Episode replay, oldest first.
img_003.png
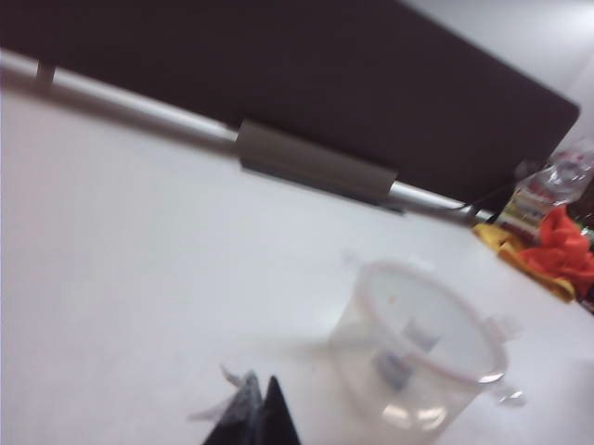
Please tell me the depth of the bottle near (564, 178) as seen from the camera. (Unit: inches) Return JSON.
{"answer_in": 38.2}
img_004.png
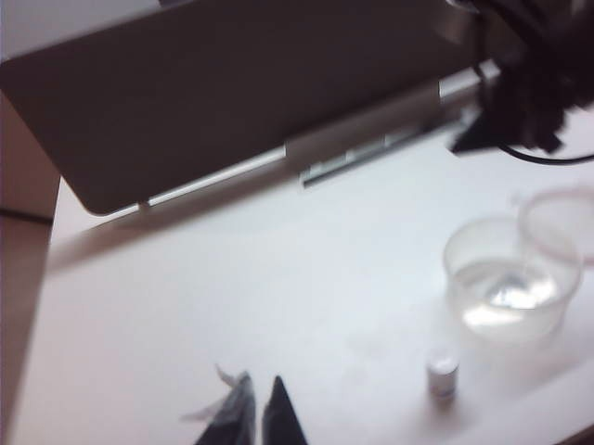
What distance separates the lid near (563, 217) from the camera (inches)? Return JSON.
{"answer_in": 25.0}
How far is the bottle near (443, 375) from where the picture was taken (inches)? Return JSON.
{"answer_in": 17.5}
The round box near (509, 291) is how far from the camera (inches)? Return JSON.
{"answer_in": 22.1}
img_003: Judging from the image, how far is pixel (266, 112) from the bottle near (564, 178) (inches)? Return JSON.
{"answer_in": 27.8}
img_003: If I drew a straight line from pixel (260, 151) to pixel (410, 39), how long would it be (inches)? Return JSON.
{"answer_in": 13.0}
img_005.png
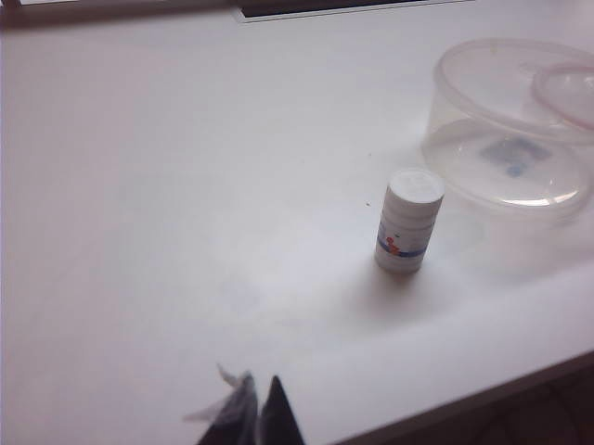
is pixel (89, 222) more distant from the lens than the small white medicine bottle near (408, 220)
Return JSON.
{"answer": true}
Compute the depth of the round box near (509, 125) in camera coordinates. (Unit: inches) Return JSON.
{"answer_in": 11.2}
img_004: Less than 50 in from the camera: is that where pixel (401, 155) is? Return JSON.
{"answer": true}
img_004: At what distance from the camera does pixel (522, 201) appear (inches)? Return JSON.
{"answer_in": 26.7}
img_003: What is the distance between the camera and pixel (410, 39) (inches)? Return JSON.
{"answer_in": 29.2}
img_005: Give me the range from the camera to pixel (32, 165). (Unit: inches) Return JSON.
{"answer_in": 13.5}
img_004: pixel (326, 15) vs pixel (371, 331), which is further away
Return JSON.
{"answer": "pixel (326, 15)"}
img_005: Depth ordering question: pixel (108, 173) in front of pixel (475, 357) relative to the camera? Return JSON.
{"answer": false}
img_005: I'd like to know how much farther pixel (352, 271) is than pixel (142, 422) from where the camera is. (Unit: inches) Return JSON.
{"answer_in": 2.7}
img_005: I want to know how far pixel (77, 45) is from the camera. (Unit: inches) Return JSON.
{"answer_in": 19.8}
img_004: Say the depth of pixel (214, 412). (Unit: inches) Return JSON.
{"answer_in": 20.0}
